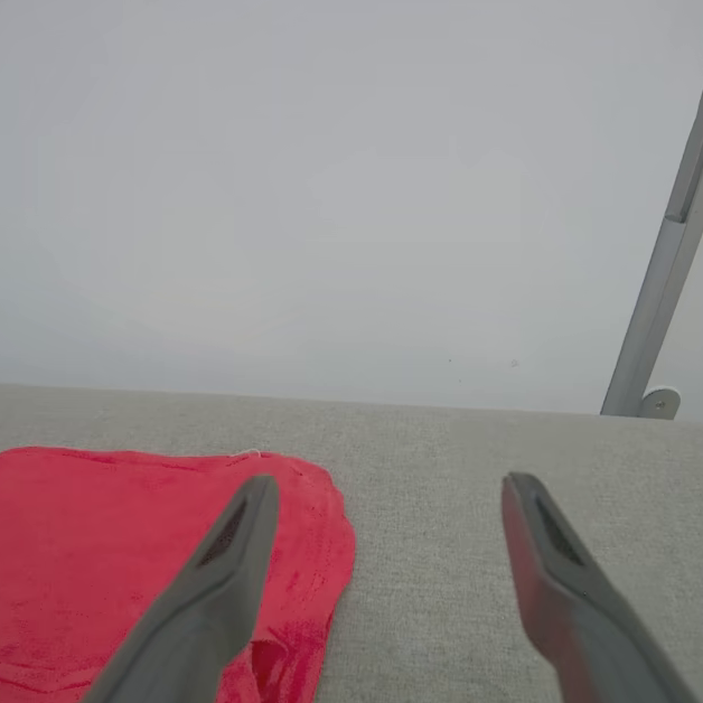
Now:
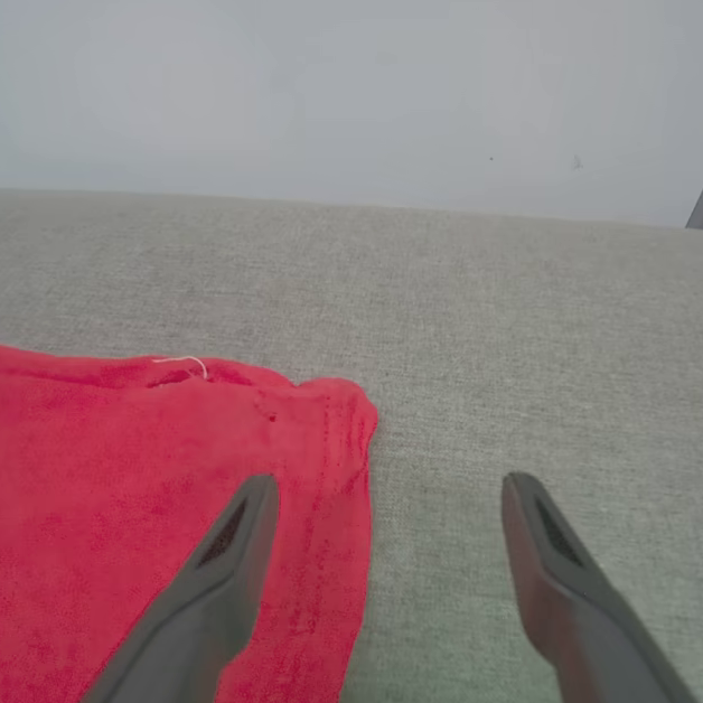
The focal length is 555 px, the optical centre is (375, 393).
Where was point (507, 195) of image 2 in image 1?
[464, 385]
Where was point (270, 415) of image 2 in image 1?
[309, 562]
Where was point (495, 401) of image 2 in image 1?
[460, 549]
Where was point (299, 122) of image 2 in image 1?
[303, 335]
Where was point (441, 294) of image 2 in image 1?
[419, 473]
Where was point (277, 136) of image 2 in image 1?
[285, 345]
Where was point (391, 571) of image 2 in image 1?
[396, 667]
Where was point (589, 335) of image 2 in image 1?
hidden
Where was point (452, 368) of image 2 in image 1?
[430, 527]
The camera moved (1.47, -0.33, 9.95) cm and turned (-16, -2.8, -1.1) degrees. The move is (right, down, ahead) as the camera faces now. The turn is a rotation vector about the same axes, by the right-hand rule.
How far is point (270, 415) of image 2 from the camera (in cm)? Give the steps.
In image 1: (309, 562)
Lens distortion: small
With the camera's turn undone = (309, 562) rotated by (16, 2.8, 1.1) degrees = (337, 401)
Shift in x = 337 - 270 = 67 px
Pixels from centre = 337 - 375 = -38 px
Depth = (focal length · move right - pixels from centre · move ahead) / shift = (555 · 1.47 - (-38) · 9.95) / 67 = (815.85 - (-378.1)) / 67 = 1193.95 / 67 = 17.8 cm
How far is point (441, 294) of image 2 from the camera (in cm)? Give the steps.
In image 1: (419, 473)
Lens distortion: small
With the camera's turn undone = (419, 473) rotated by (16, 2.8, 1.1) degrees = (446, 318)
Shift in y = 318 - 294 = 24 px
Pixels from centre = 318 - 393 = -75 px
Depth = (focal length · move down - pixels from centre · move ahead) / shift = (555 · (-0.33) - (-75) · 9.95) / 24 = (-183.15 - (-746.25)) / 24 = 563.1 / 24 = 23.5 cm
